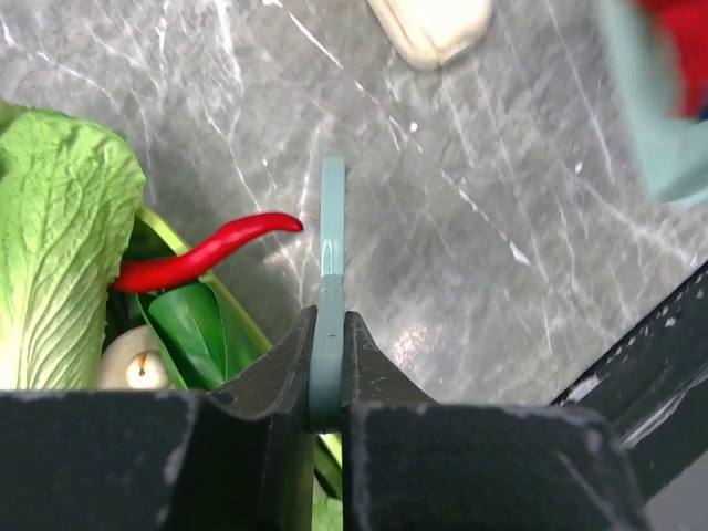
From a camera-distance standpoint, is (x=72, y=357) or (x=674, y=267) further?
(x=674, y=267)

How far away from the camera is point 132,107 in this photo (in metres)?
0.365

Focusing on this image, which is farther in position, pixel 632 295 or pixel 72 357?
pixel 632 295

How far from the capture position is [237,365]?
0.272m

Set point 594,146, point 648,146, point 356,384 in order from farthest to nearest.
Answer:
point 594,146 > point 648,146 > point 356,384

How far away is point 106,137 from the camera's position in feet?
0.787

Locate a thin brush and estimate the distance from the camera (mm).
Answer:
(331, 254), 166 mm

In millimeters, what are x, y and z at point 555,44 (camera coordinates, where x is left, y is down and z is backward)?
(-168, -184, -353)

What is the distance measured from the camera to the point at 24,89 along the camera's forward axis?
0.366m

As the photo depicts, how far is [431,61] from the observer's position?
320mm

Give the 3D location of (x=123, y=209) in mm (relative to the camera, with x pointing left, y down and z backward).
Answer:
(139, -35, -260)

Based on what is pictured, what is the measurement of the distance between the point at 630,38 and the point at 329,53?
0.817 feet

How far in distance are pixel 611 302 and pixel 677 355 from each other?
7.4cm

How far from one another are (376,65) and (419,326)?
22.3 cm

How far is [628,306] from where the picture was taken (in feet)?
1.212

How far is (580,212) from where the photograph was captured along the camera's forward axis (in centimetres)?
36.4

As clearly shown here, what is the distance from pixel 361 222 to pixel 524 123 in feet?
0.524

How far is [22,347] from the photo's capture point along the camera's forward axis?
226mm
